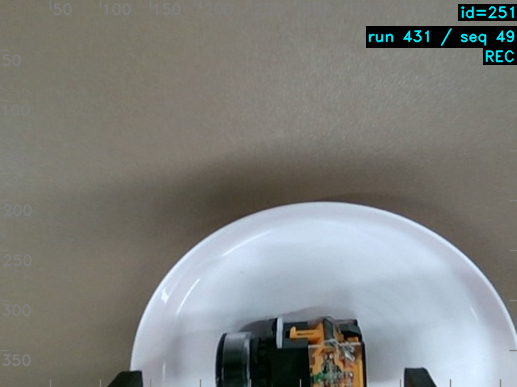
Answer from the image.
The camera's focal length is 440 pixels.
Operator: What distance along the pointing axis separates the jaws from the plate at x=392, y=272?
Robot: Roughly 50 mm ahead of the tips.
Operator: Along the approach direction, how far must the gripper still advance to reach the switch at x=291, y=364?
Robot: 31 mm along the approach axis.
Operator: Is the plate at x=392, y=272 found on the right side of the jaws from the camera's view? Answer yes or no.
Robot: Yes.
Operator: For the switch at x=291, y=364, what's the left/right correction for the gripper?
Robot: 6 mm to the right, more or less.
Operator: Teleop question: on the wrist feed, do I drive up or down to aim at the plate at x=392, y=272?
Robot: The gripper should go up.
